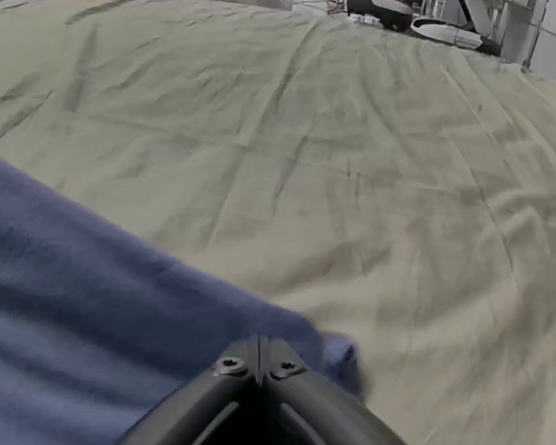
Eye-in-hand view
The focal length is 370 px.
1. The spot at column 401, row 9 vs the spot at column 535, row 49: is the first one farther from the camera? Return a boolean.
True
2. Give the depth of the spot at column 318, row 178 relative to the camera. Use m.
Approx. 0.272 m
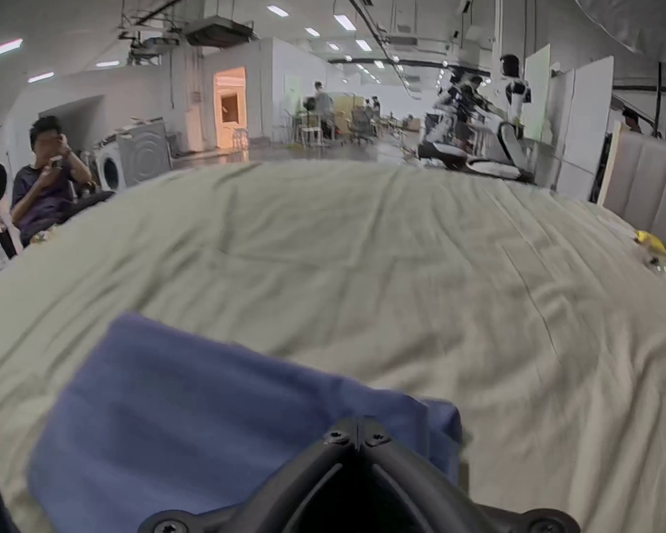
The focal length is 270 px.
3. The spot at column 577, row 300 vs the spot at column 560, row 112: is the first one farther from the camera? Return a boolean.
False
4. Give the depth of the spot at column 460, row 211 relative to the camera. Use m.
Approx. 0.479 m
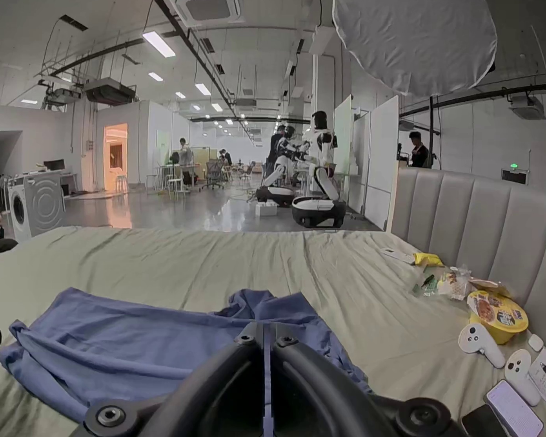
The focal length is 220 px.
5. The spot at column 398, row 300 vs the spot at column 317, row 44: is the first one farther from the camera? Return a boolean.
False
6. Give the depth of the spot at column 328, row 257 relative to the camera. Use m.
Approx. 0.755 m
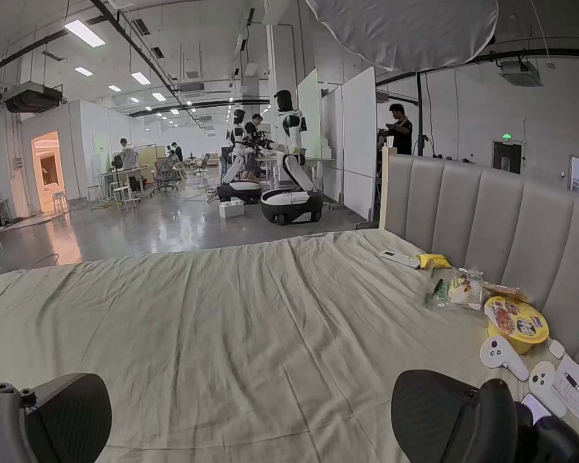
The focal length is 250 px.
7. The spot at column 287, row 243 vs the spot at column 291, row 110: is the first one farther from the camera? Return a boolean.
False
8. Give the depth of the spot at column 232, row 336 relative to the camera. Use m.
Approx. 0.482 m
